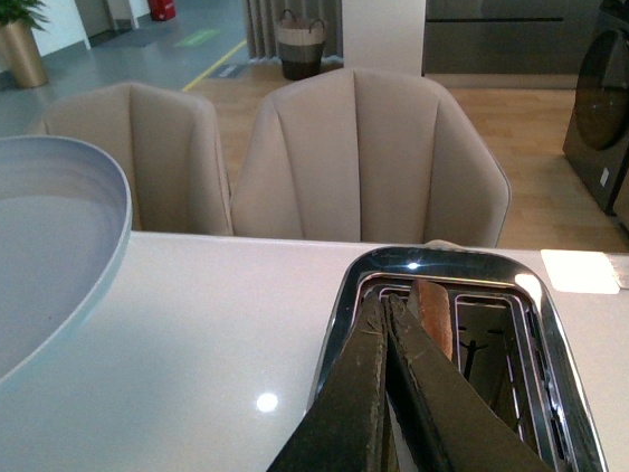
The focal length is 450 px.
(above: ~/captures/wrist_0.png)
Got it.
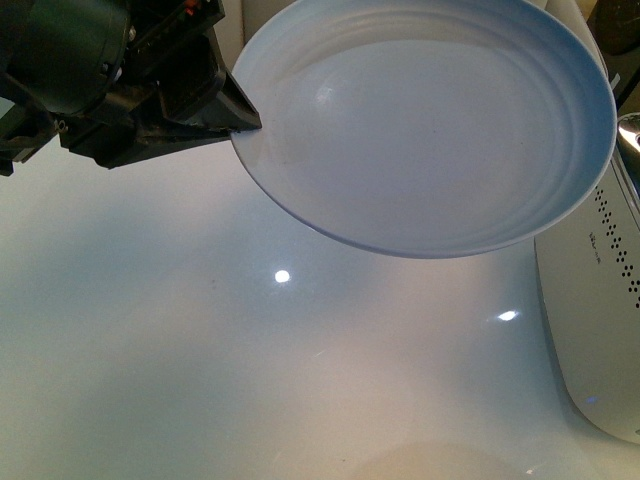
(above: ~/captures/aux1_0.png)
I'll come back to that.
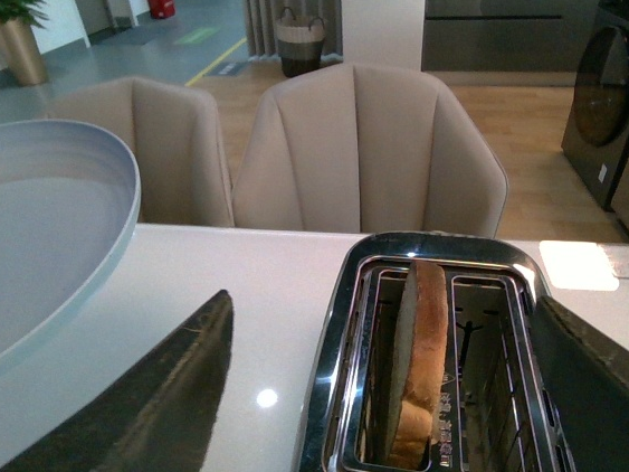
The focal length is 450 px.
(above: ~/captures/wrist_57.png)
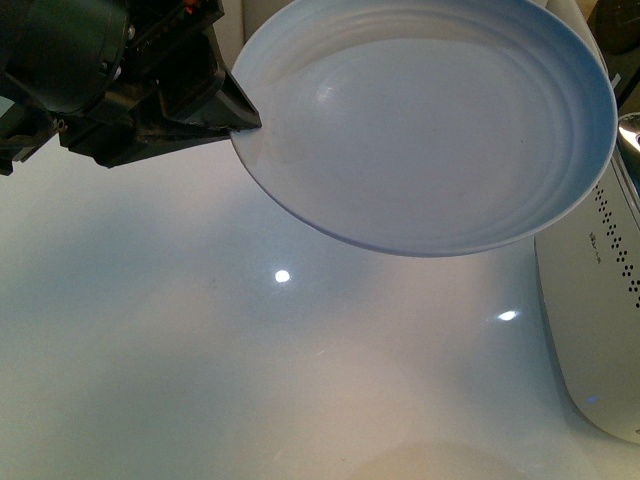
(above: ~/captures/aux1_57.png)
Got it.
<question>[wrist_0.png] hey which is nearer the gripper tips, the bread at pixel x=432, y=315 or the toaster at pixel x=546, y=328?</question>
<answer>Among the bread at pixel x=432, y=315 and the toaster at pixel x=546, y=328, the end effector's fingertips are closer to the bread.</answer>
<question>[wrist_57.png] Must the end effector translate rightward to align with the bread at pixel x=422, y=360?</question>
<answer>yes</answer>
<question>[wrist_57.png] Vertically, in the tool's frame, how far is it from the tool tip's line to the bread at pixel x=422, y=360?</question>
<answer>Seen from the wrist camera, the bread at pixel x=422, y=360 sits off the gripper axis vertically, at 4.2 inches down.</answer>
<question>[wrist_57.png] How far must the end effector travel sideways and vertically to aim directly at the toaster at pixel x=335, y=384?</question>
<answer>The planar move that aligns the end effector with the toaster at pixel x=335, y=384 is 0.5 inches to the left and 5.7 inches down.</answer>
